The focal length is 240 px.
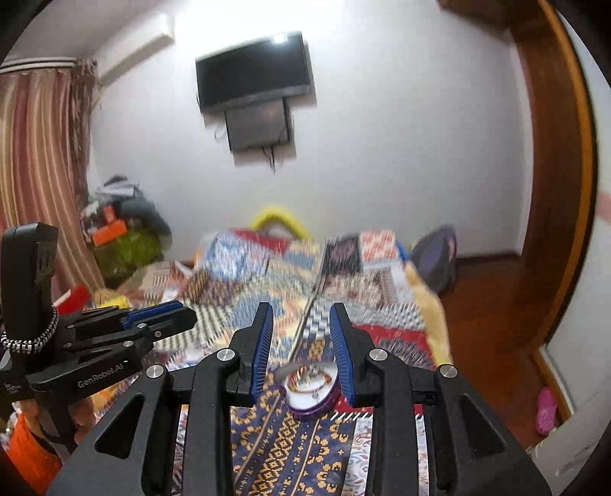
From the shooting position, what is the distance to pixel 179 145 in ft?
4.69

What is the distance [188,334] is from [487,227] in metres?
2.00

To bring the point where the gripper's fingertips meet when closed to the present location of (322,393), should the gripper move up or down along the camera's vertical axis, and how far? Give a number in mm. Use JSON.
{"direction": "down", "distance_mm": 157}

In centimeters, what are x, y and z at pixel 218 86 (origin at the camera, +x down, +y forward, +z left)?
(-105.7, 116.8, 50.7)

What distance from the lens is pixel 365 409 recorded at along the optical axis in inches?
10.00

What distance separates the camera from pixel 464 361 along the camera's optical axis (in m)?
0.85

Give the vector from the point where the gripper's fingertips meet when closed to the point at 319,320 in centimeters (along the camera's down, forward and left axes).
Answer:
(10.1, 32.9, -4.1)

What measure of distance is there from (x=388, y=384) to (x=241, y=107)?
153.6 cm

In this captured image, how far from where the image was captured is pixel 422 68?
3.300 ft

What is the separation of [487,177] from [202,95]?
6.708 ft

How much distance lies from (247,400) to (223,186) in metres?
1.62

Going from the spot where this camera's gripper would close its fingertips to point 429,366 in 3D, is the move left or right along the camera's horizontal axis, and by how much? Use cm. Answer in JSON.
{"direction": "right", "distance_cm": 20.6}

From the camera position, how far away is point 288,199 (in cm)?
152.0

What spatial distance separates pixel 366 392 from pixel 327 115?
1.49 meters

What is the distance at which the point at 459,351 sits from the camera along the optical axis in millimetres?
921

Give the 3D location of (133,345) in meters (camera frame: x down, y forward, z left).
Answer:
(0.054, 0.104, 0.095)

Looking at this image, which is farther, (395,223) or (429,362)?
(395,223)

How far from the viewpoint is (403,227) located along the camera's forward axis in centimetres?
149.4

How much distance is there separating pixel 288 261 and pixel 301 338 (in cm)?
40.9

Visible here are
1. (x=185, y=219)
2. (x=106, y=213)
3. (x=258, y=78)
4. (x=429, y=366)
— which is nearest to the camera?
(x=429, y=366)

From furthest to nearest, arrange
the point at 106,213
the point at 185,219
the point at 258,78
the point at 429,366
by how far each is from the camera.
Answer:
1. the point at 185,219
2. the point at 106,213
3. the point at 258,78
4. the point at 429,366

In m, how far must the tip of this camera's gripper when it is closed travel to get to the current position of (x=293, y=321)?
0.35

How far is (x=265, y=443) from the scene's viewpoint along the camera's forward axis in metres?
0.23

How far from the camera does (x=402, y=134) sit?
1.24m

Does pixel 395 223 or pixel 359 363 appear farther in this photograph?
pixel 395 223

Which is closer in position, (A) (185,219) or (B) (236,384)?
(B) (236,384)

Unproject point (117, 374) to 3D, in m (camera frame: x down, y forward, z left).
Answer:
(0.066, 0.085, 0.096)
